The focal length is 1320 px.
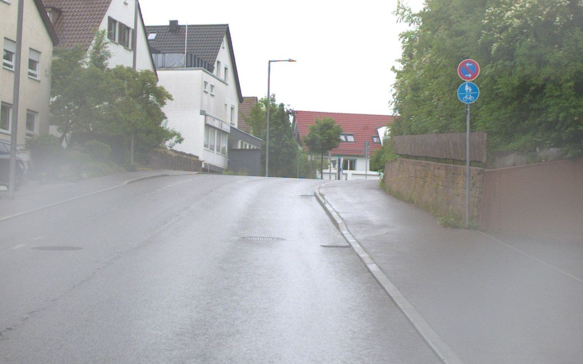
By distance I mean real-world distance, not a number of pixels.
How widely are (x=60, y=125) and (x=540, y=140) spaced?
36256 mm

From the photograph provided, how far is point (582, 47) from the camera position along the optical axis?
81.9 feet

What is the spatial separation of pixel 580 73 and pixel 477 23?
366cm

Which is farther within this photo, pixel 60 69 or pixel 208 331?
pixel 60 69

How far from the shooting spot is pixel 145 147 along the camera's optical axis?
6645cm

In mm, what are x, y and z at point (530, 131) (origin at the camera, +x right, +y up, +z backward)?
(4678, 974, -25941)

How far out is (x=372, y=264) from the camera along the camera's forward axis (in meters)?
18.0

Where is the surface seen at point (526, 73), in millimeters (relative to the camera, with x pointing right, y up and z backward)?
(4379, 2010, -24699)

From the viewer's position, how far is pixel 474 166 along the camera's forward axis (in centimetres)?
2749

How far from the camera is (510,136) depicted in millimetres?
27199

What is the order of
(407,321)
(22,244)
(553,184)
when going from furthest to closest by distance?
1. (553,184)
2. (22,244)
3. (407,321)

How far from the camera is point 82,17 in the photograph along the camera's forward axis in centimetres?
6988

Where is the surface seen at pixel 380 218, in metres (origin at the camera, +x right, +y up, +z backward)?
(1.84, -0.75, -27.30)

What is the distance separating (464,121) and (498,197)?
6.58 metres

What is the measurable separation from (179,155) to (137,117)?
12.6 m

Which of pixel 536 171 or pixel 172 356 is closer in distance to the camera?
pixel 172 356

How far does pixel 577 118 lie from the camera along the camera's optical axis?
963 inches

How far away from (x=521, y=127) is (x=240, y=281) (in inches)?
494

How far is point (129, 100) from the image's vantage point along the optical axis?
57.0 meters

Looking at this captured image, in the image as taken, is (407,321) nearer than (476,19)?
Yes

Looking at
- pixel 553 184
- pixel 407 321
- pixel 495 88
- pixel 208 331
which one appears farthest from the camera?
pixel 495 88

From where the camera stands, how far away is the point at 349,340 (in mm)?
10875

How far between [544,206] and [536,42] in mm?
3071
